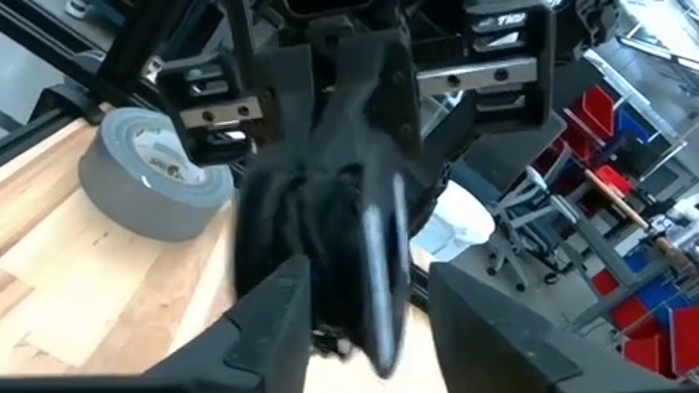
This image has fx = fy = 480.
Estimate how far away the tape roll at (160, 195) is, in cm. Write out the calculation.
Real size ≈ 12.2 cm
Opposite edges: (97, 134), (207, 223)
Size in pixels = √((207 − 97)² + (223 − 134)²) = 141 px
Distance = focal length × real size ÷ size in pixels = 480 × 12.2 ÷ 141 = 41.5 cm
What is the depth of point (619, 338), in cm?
306.2
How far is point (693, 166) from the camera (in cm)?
441.3
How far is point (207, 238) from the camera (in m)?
0.473
